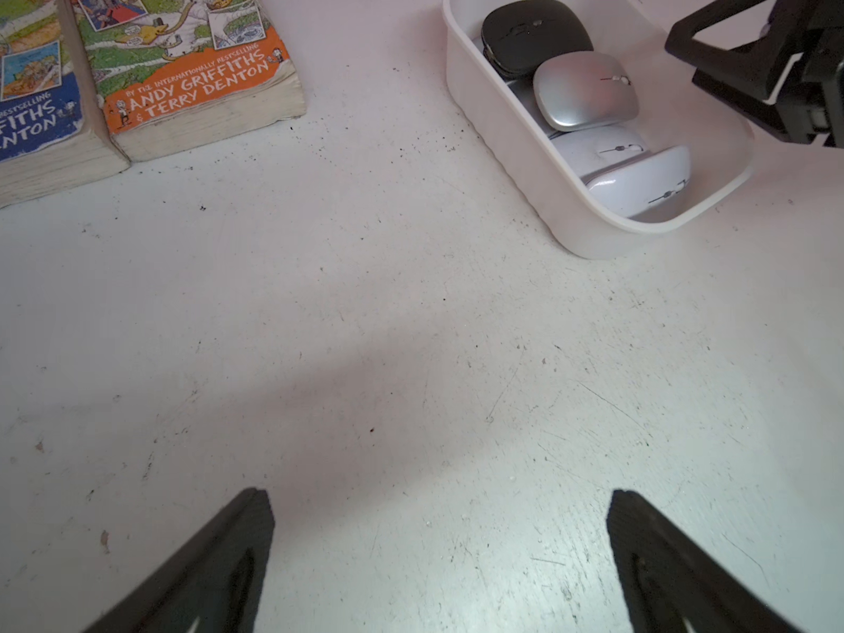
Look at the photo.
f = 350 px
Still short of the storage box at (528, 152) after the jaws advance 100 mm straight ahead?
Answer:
yes
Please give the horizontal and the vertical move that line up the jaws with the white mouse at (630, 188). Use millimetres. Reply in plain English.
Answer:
131 mm right and 46 mm up in the gripper's frame.
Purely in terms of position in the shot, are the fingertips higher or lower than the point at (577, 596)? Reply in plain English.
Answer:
In the shot, the fingertips appear higher than the point at (577, 596).
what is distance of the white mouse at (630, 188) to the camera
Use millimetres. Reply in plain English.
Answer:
257 mm or so.
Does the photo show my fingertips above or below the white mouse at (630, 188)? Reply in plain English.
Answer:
The fingertips appear below the white mouse at (630, 188) in the photo.
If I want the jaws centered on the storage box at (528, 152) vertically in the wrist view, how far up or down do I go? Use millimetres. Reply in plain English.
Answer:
Looks like 68 mm up.
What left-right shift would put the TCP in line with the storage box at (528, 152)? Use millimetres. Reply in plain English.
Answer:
Just about 56 mm right.
